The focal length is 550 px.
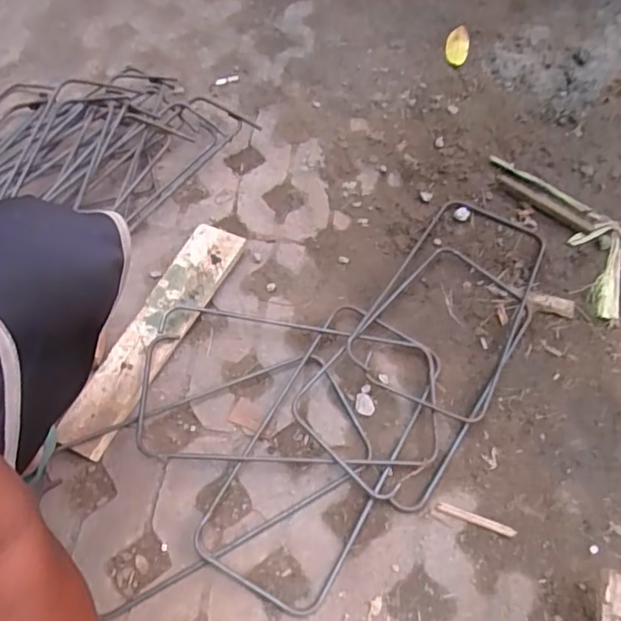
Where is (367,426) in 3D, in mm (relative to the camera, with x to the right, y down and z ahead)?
(69, 142, 674)

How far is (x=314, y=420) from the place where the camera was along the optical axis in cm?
67.5

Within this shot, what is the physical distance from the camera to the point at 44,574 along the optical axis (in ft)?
1.057

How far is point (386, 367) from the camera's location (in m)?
0.716

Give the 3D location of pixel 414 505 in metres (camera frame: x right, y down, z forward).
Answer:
(0.118, 0.223, 0.629)

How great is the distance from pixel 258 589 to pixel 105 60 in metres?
0.947

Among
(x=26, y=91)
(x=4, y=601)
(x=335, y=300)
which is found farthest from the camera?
(x=26, y=91)

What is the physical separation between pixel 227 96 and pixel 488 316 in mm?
598

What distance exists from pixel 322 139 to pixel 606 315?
510 mm

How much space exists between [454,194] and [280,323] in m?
0.354

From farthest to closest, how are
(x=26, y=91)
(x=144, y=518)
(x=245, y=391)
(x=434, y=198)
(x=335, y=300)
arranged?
(x=26, y=91), (x=434, y=198), (x=335, y=300), (x=245, y=391), (x=144, y=518)

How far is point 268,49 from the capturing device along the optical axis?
1048 mm

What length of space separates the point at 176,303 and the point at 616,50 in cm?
90.8

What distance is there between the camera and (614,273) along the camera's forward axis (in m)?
0.786

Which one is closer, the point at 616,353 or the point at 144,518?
the point at 144,518

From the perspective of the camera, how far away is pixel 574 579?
594 mm

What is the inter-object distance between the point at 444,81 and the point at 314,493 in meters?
0.737

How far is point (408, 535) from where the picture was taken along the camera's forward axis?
61.7 cm

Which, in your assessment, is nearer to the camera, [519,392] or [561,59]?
[519,392]

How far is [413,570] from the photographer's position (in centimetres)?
59.9

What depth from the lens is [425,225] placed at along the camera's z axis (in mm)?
827

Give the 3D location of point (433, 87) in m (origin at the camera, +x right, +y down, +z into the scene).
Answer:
(0.215, -0.388, 0.962)

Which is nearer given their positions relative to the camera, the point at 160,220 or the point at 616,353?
the point at 616,353
